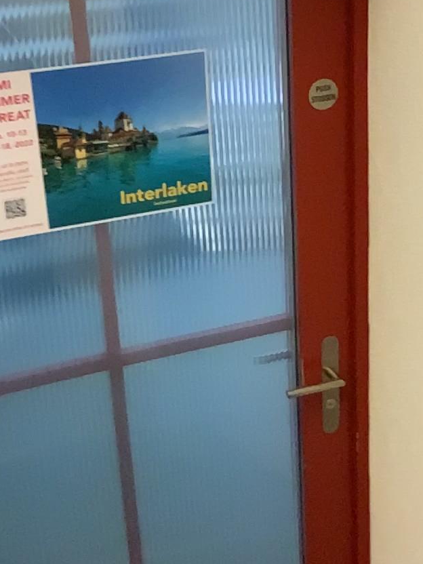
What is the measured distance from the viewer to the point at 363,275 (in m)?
2.14

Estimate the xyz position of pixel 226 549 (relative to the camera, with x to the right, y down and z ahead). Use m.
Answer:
(0.03, 0.58, 2.41)

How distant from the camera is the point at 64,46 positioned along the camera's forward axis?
181cm

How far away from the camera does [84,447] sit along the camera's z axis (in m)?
2.21

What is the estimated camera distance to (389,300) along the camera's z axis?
195 centimetres

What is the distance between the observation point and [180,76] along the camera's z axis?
6.24 feet

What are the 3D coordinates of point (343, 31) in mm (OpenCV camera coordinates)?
(242, -460, 1951)

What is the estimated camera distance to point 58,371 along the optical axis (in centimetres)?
211

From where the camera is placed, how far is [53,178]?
192cm

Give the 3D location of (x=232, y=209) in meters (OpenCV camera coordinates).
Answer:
(0.04, -0.14, 2.07)

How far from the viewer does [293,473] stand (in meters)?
2.38

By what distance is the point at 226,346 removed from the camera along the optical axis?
2.21 m
